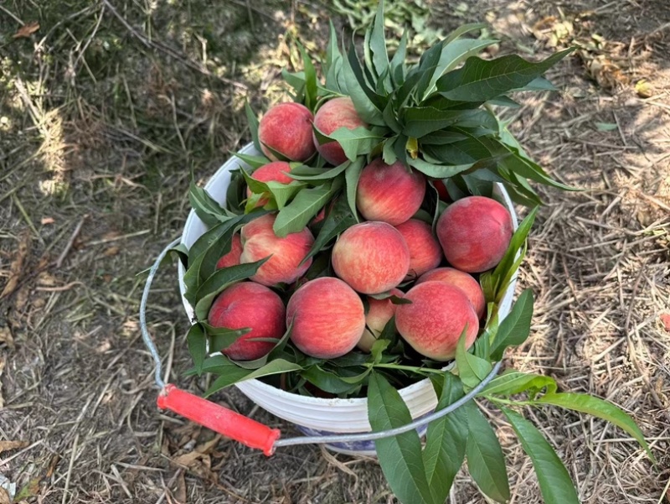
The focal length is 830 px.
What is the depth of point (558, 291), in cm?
104.2
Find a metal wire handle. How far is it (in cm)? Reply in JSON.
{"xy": [298, 439], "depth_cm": 66.0}
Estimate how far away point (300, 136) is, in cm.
87.1
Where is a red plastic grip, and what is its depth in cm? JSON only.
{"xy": [219, 418], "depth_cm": 69.4}
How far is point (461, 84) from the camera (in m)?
0.73
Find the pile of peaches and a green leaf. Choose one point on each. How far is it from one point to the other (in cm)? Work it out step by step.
Pile of peaches: at (358, 256), depth ≈ 76.4 cm
Green leaf: at (493, 76), depth ≈ 70.8 cm
Gap across the image ≈ 19.2 cm
Depth gap = 76.4 - 70.8 = 5.6 cm
Straight-line distance = √(gap across the image² + depth gap²) = √(19.2² + 5.6²) = 20.0 cm
